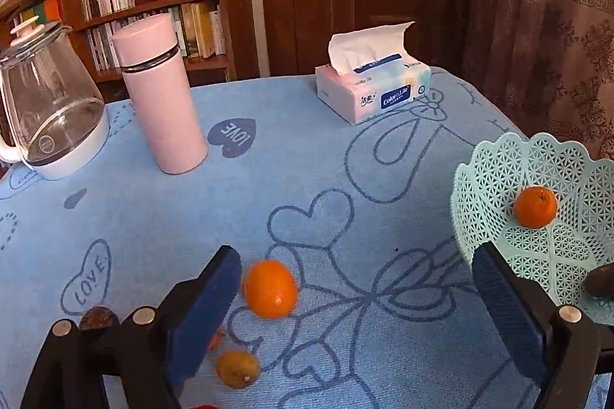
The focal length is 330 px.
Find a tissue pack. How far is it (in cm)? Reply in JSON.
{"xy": [370, 75], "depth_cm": 38.1}
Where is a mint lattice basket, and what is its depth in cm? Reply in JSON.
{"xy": [602, 214], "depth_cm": 24.8}
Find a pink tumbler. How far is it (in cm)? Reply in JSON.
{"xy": [146, 46], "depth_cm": 23.1}
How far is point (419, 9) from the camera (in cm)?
115.3
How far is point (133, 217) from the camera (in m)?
0.263
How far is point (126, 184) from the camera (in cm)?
29.7
